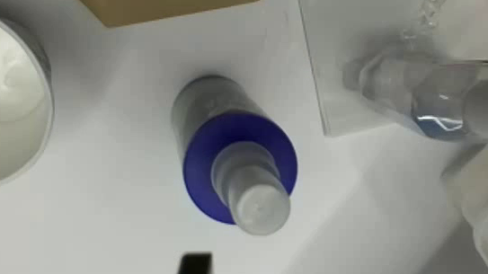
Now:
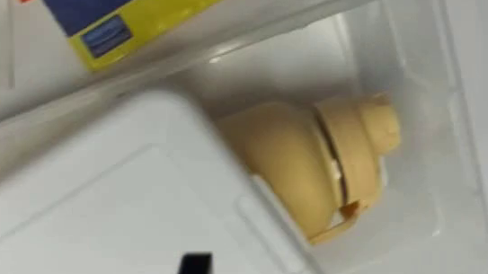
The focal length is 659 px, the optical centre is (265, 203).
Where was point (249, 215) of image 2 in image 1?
out of view
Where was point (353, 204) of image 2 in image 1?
out of view
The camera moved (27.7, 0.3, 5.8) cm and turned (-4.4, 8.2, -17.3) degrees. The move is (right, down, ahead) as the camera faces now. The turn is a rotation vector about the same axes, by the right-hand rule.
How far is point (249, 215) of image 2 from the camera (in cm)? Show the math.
Match in image 1: out of view, so can't triangulate
Depth ≈ 33.7 cm
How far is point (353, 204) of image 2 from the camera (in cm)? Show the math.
Match in image 1: out of view, so can't triangulate
Depth ≈ 40.9 cm
